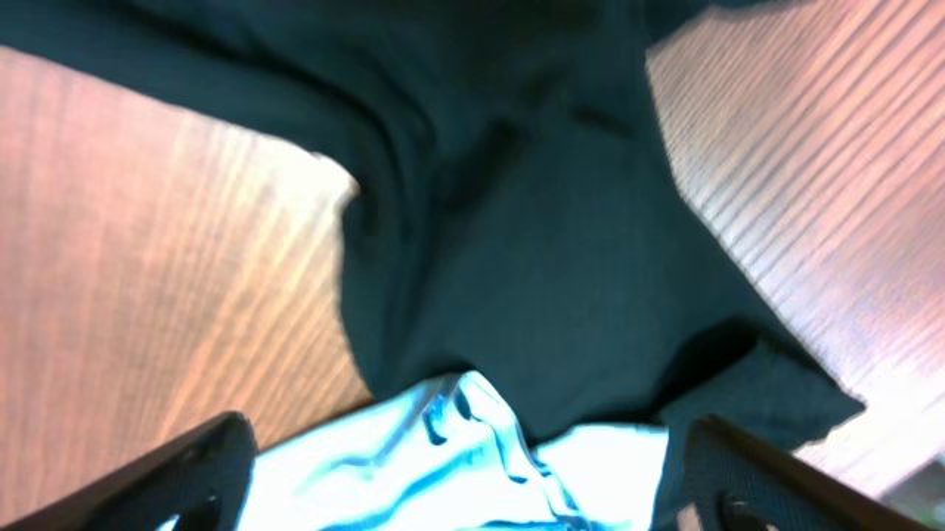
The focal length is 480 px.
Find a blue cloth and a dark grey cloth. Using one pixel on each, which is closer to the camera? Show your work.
Blue cloth: pixel (421, 463), depth ≈ 27.0 cm
Dark grey cloth: pixel (539, 272), depth ≈ 21.5 cm
Comparison: 21.5 < 27.0
Closer: dark grey cloth
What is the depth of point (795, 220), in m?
0.216
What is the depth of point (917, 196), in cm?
21.4
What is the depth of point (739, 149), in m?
0.197
